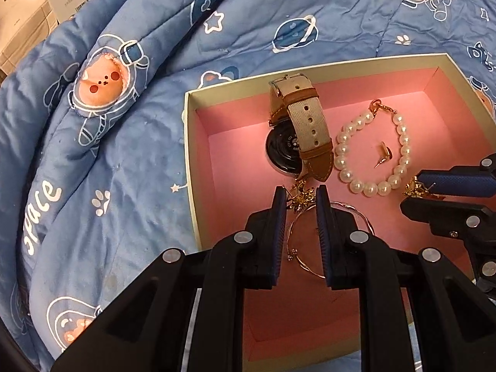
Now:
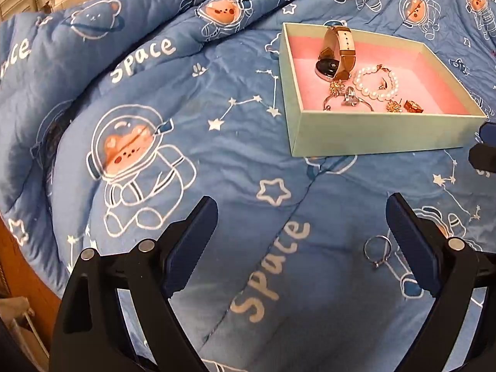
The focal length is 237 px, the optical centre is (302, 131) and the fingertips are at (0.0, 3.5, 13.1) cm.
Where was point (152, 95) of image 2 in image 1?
[67, 276]
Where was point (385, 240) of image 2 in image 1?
out of view
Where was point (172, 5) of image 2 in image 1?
[35, 116]
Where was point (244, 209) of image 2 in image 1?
out of view
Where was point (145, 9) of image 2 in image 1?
[6, 147]
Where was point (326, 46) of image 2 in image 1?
[278, 106]
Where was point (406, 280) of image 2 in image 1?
out of view
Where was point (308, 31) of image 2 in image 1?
[238, 91]
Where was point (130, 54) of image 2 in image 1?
[25, 214]
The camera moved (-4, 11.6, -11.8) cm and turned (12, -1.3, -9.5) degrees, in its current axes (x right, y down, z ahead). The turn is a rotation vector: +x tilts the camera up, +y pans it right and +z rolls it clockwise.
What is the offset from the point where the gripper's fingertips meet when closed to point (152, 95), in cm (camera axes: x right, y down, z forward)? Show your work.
Same point in image 1: (67, 276)
Lens distortion: too large to triangulate
Depth ≈ 17.5 cm
Right of the camera ≈ -13.1 cm
Down from the camera ≈ -3.1 cm
Offset = (right, down, depth) − fingertips = (-13.1, -3.1, 17.5) − (0.0, 3.5, 13.1) = (-13.1, -6.6, 4.4) cm
If I closed now, would that point be between the fingertips? no
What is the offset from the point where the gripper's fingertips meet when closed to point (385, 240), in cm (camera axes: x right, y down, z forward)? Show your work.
Same point in image 1: out of view, so can't triangulate
Depth ≈ 14.6 cm
Right of the camera ≈ 5.8 cm
Down from the camera ≈ 7.7 cm
Offset = (right, down, depth) − fingertips = (5.8, 7.7, 14.6) − (0.0, 3.5, 13.1) = (5.8, 4.2, 1.5) cm
If I closed now, would that point be between the fingertips? no
